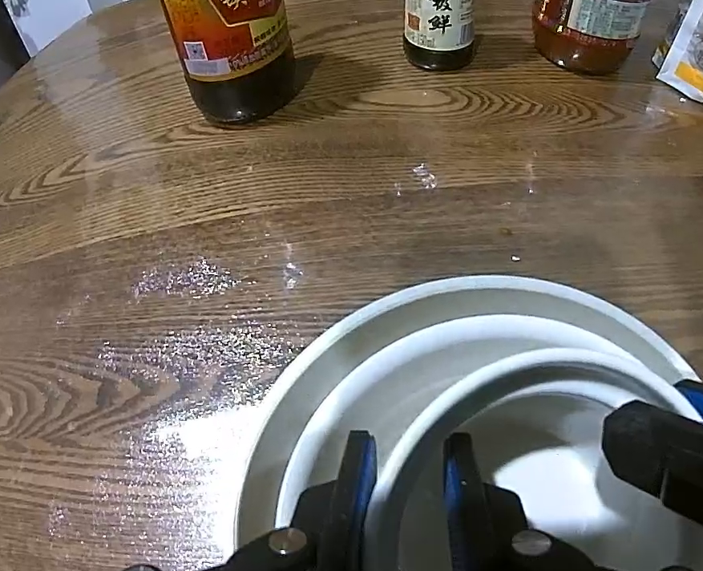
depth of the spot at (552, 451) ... 0.11 m
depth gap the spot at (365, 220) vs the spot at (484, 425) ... 0.12 m
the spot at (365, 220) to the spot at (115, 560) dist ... 0.19 m
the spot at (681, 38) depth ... 0.24 m
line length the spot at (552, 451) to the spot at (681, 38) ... 0.30 m
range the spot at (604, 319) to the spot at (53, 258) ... 0.27 m
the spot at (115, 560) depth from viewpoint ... 0.16 m
